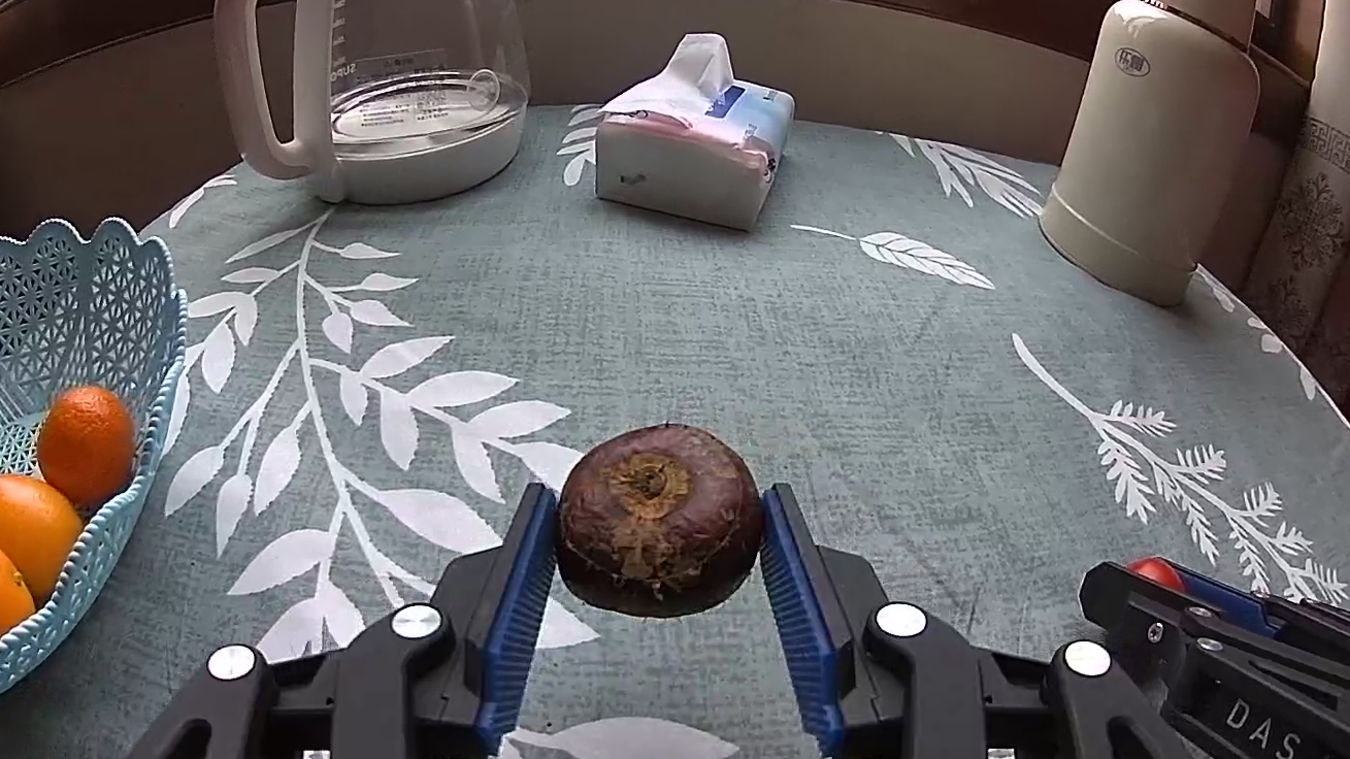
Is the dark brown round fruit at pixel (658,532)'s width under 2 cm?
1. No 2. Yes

1.

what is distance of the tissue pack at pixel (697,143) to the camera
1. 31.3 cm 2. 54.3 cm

1.

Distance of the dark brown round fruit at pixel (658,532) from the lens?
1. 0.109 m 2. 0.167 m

1.

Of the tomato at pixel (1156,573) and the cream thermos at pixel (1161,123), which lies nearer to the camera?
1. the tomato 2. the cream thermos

1.

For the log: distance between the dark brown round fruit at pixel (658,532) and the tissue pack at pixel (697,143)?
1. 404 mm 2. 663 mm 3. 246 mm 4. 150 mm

3.

